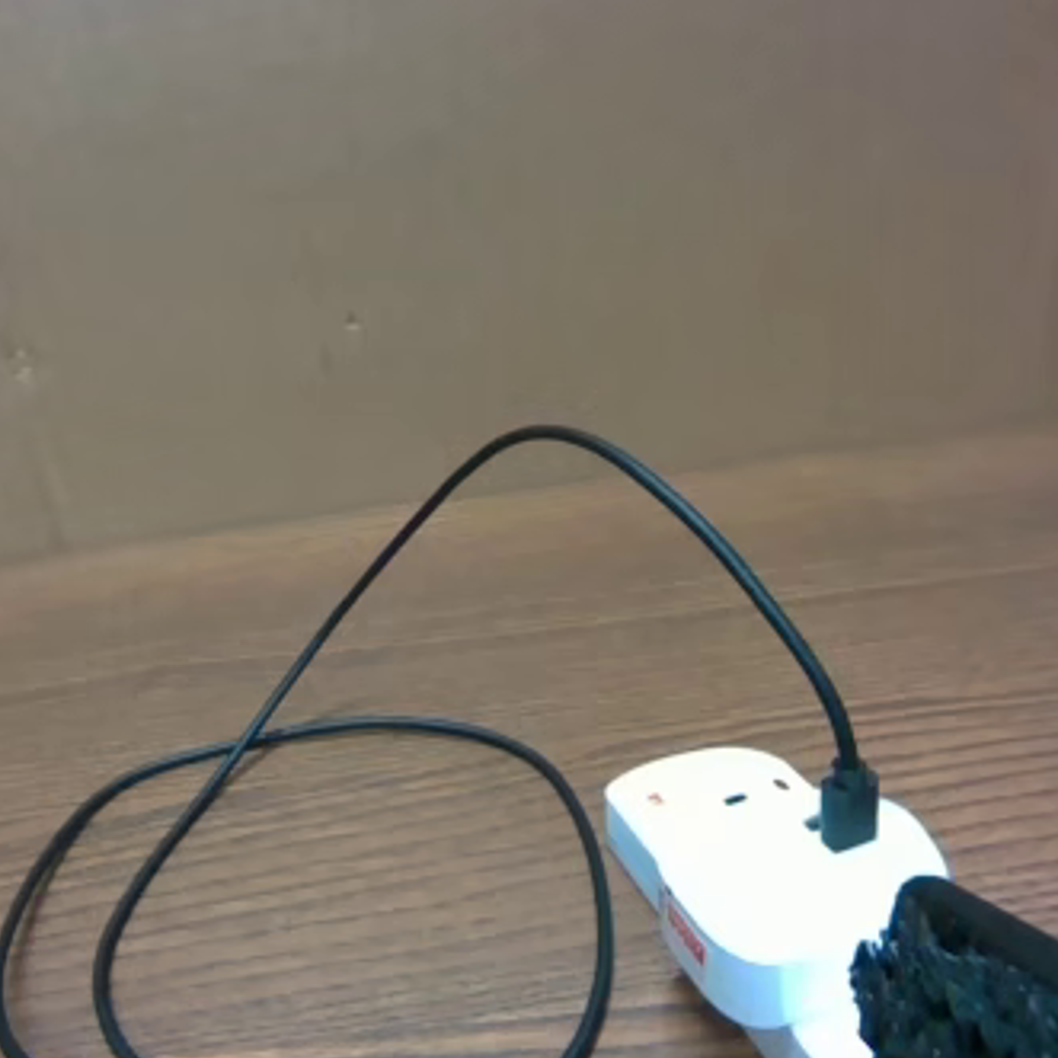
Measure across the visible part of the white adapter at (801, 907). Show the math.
Physical size ≈ 7.0 cm
Edges: (705, 991), (908, 816)
Apparent size = sqrt((908 - 705)^2 + (991 - 816)^2) = 268 px
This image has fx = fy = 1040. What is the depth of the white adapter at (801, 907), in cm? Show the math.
Distance from the camera = focal length * physical size / apparent size = 1040 * 7.0 / 268 = 27.2 cm
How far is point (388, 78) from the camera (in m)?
0.544
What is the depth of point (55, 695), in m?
0.492
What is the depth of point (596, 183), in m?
0.571
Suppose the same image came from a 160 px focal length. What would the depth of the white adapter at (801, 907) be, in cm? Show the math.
Distance from the camera = focal length * physical size / apparent size = 160 * 7.0 / 268 = 4.2 cm
